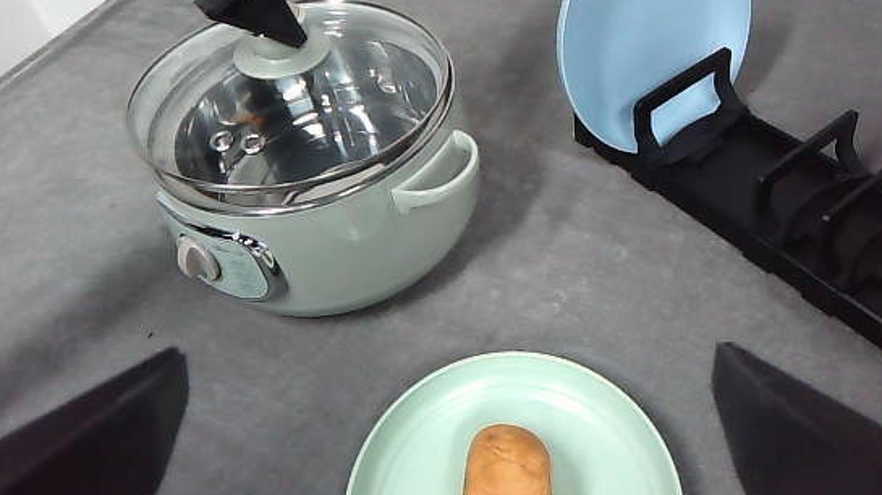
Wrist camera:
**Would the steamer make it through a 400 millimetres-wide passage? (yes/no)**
yes

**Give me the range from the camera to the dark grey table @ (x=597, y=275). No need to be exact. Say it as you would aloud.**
five hundred sixty-nine millimetres

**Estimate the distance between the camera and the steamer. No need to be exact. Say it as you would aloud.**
four hundred eighty-four millimetres

